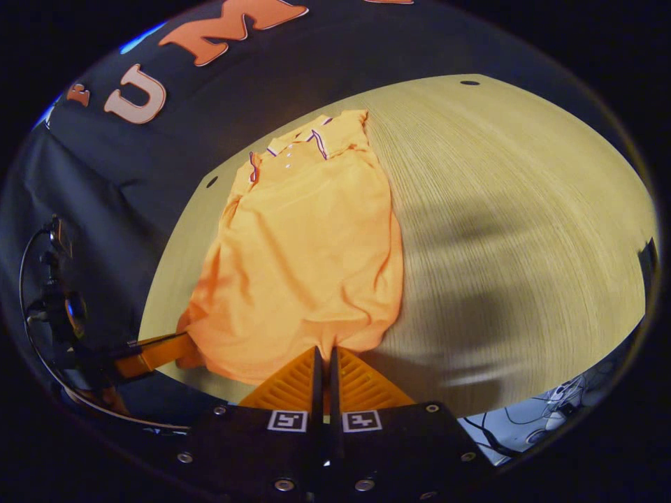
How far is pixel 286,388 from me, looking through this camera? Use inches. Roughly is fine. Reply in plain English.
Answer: The estimated depth of pixel 286,388 from the camera is 3 inches.
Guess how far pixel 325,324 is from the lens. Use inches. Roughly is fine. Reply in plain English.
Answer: Looking through the camera, pixel 325,324 is about 6 inches away.
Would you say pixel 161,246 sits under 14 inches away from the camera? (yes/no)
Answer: No
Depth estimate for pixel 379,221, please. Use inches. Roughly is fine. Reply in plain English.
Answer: Pixel 379,221 lies at roughly 8 inches from the camera.
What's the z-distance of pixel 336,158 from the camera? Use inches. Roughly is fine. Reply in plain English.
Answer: The distance from the camera to pixel 336,158 is 12 inches.
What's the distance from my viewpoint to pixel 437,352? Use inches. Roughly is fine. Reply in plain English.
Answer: Judging by eye, pixel 437,352 is 5 inches from the camera.
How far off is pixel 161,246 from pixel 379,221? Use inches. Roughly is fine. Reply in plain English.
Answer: The vector from pixel 379,221 to pixel 161,246 has a length of 40 inches.
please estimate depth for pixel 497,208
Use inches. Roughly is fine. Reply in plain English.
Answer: In this image, the depth of pixel 497,208 is roughly 6 inches.
